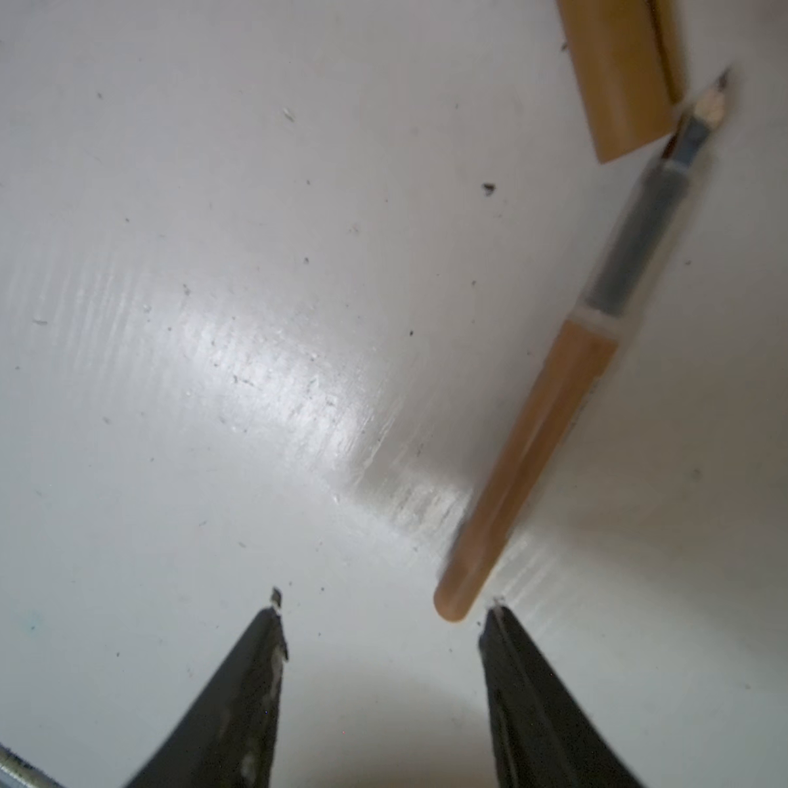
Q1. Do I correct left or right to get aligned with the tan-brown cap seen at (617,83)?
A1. right

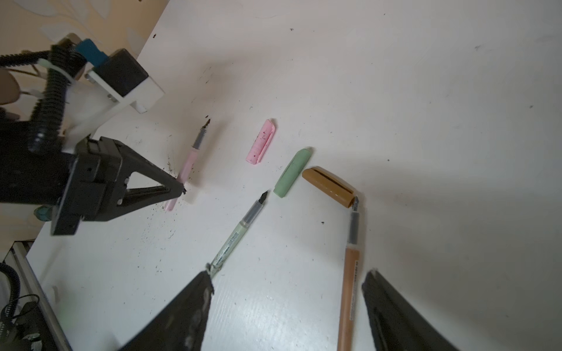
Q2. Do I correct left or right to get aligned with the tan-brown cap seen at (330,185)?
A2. right

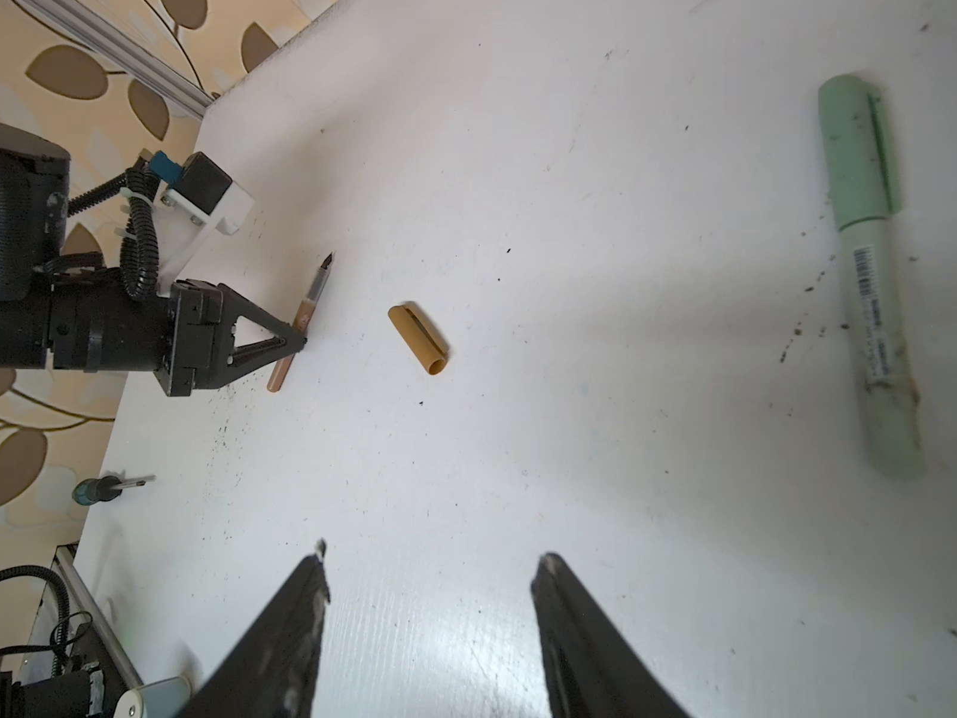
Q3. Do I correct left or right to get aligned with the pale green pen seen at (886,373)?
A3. right

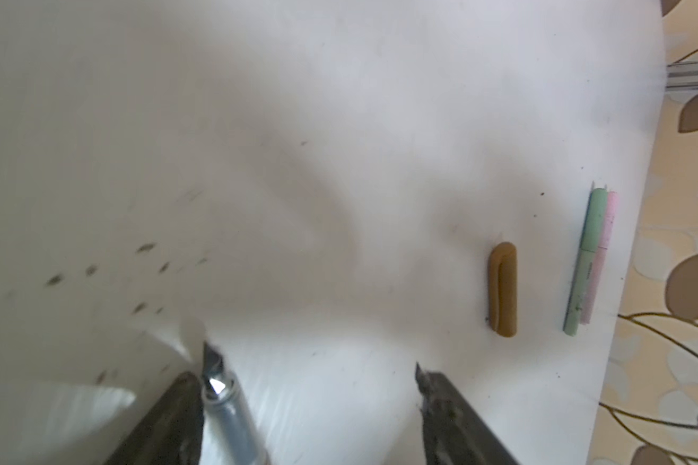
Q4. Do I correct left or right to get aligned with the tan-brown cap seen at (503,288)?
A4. right

